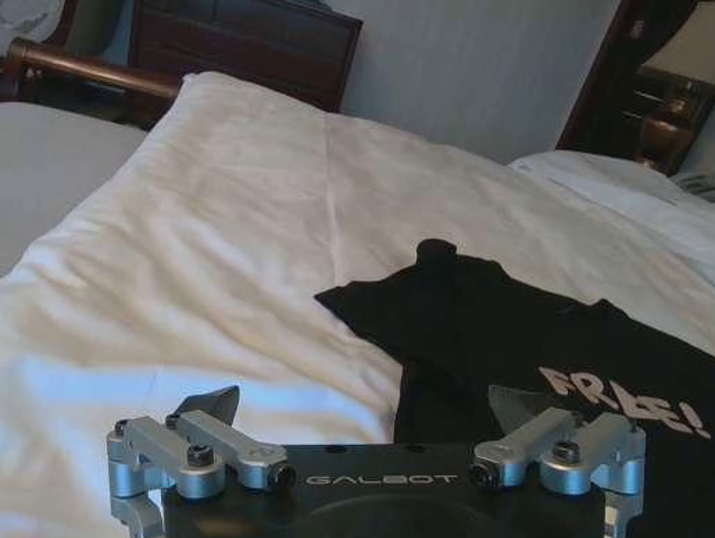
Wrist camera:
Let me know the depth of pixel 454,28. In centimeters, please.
Roughly 337.0 cm from the viewpoint.

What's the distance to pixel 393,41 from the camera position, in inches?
Depth: 132.2 in.

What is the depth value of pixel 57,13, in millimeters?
Roughly 2449 mm.

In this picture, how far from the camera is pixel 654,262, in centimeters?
108.8 cm.

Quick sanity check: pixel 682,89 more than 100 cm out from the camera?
Yes.

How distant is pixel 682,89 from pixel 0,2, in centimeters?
About 341.5 cm apart.

